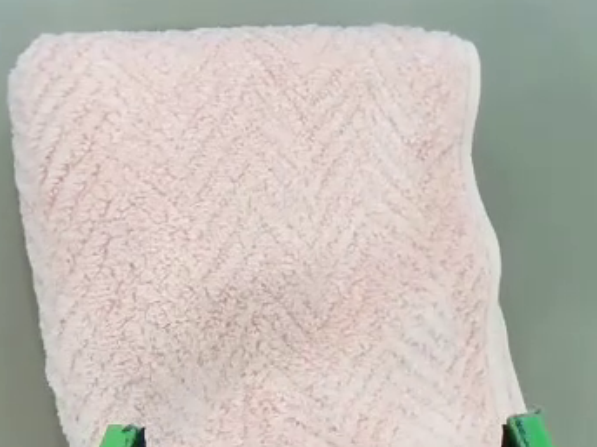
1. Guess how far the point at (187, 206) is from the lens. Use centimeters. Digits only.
21.1
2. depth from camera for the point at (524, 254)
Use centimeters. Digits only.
34.3
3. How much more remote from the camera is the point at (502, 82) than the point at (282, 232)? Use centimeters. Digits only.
13.5
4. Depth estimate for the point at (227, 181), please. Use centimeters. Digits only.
21.7
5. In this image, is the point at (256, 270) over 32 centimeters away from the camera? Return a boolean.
false
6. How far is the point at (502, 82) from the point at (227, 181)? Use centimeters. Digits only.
21.5
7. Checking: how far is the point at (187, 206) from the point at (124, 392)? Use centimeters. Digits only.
6.6
